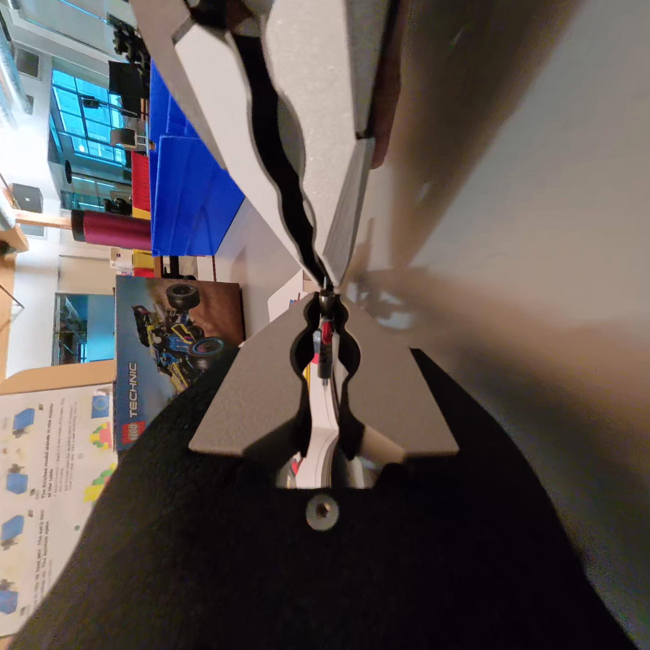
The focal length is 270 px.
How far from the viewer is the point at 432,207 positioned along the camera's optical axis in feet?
0.444

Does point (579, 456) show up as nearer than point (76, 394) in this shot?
Yes

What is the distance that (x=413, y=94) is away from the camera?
0.470ft

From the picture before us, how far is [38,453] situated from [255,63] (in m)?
0.522

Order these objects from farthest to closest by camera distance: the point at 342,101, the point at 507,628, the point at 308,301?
1. the point at 308,301
2. the point at 342,101
3. the point at 507,628

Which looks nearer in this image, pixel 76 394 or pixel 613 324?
pixel 613 324

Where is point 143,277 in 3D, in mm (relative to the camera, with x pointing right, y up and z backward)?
(-215, 56, -322)

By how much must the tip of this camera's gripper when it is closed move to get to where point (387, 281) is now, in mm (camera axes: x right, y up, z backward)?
(37, 11, -8)

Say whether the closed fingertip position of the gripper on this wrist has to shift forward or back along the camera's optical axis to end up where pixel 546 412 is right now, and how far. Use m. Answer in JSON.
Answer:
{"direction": "back", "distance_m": 0.054}

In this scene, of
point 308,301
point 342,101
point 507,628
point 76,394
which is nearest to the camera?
point 507,628

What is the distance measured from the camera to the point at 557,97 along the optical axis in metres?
0.095

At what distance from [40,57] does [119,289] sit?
8072mm

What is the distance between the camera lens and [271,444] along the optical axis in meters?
0.067

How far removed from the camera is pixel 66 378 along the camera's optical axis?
389 mm

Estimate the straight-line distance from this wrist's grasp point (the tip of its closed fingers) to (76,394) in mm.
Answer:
435

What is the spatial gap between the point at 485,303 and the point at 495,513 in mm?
84

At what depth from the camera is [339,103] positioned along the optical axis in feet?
0.271

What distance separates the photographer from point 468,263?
0.121 metres

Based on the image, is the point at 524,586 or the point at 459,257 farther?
the point at 459,257

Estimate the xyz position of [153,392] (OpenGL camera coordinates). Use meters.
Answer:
(-0.192, -0.076, -0.305)

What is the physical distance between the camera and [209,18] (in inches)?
3.52

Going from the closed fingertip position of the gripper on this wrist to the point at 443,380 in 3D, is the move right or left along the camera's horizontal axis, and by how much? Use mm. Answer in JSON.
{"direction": "right", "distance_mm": 36}

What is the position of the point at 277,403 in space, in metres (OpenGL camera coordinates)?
(-0.013, -0.022, -0.076)

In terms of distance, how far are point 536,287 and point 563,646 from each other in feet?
0.318

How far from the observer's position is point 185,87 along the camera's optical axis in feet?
0.331

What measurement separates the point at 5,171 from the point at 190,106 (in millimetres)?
7832

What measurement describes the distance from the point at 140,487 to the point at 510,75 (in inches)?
7.03
